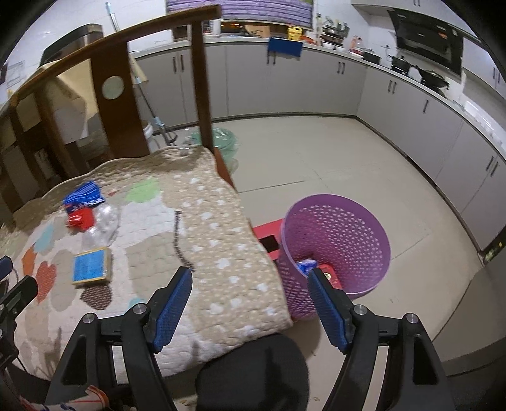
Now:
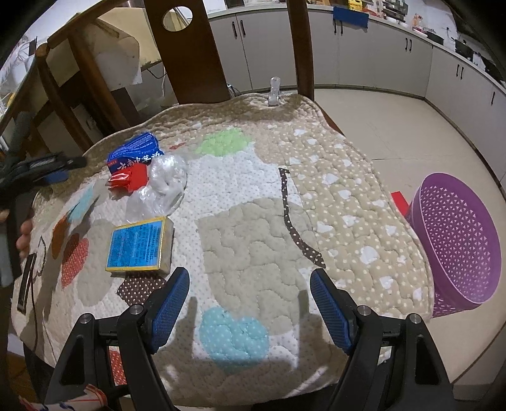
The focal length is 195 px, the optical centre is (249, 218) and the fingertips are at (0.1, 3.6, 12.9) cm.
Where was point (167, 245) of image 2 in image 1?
[108, 264]
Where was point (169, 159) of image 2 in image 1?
[107, 207]
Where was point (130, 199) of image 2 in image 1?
[84, 235]
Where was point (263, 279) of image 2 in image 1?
[161, 280]
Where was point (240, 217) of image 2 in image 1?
[149, 245]
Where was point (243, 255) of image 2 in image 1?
[151, 267]
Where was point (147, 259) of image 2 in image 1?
[98, 273]
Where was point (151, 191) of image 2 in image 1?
[97, 230]
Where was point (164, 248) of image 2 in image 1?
[107, 266]
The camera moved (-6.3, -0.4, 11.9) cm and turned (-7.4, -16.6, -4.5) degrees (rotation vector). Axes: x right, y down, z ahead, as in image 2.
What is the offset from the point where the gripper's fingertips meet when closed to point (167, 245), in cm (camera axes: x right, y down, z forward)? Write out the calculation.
Match in image 1: (108, 264)
Lens distortion: too large to triangulate
Depth ≈ 17.4 cm
Right of the camera ≈ -7.8 cm
Down from the camera ≈ 2.6 cm
Offset = (right, down, depth) − fingertips = (-7.8, 2.6, 17.4) − (0.1, 3.6, 12.9) = (-7.9, -1.0, 4.5) cm
Between the fingers? no
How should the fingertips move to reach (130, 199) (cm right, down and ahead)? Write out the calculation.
Match in image 1: (84, 235)
Lens distortion: too large to triangulate
Depth ≈ 20.1 cm
Right of the camera ≈ -14.1 cm
Down from the camera ≈ -2.2 cm
Offset = (right, down, depth) − fingertips = (-14.1, -2.2, 20.1) − (0.1, 3.6, 12.9) = (-14.2, -5.8, 7.2) cm
Between the fingers? no
